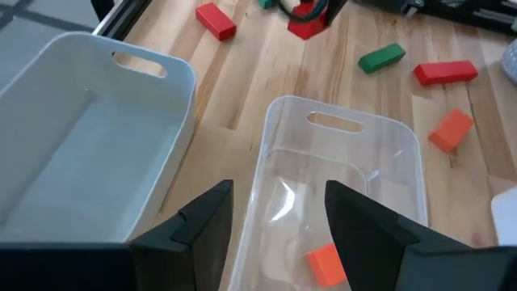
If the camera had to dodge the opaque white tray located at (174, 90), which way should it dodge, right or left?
right
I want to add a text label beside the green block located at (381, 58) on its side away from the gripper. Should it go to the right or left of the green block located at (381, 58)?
right
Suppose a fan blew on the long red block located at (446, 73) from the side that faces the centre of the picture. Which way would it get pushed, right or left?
right
